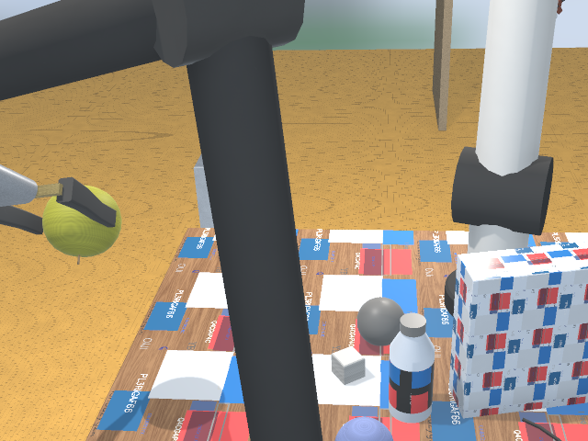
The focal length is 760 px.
(1) Which is the more distant of the ball at [379, 321] and the bottle at [411, 371]?
A: the bottle
B: the ball
Solution: B: the ball
(2) How long would a straight line from the bottle at [411, 371] to the ball at [379, 321] be?
A: 140 mm
B: 68 mm
Solution: A: 140 mm
(3) How far from the block at [347, 365] is point [478, 401]?
A: 247 mm
B: 366 mm
C: 167 mm
D: 113 mm
Solution: C: 167 mm
(4) Estimate how far from the lens the box at [532, 327] is.
A: 2704 mm
B: 1263 mm
C: 1848 mm
D: 863 mm
Solution: D: 863 mm
(5) Give me the range from the camera to point [354, 373].
A: 1639 mm
B: 979 mm
C: 4593 mm
D: 2744 mm
Solution: B: 979 mm
(6) What's the camera depth reading for point [478, 200]?
A: 671 mm
B: 996 mm
Solution: B: 996 mm
(7) How far is the block at [347, 365] from me, looking through this camera?
A: 968 mm
B: 1725 mm
Solution: A: 968 mm
